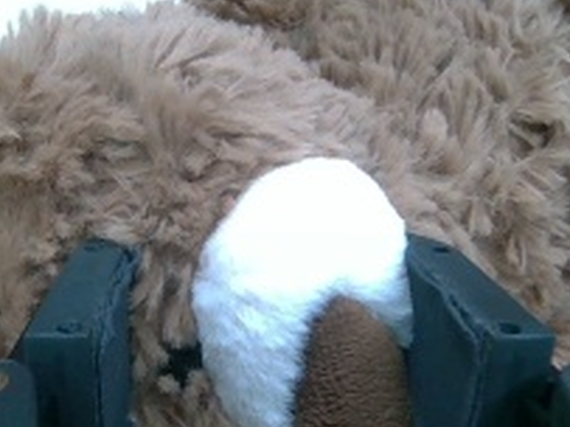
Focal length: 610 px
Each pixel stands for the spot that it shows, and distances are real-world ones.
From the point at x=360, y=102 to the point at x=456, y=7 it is 1.4 inches.
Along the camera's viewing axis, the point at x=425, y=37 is 5.9 inches out.
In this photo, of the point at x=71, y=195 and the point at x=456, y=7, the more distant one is the point at x=456, y=7.
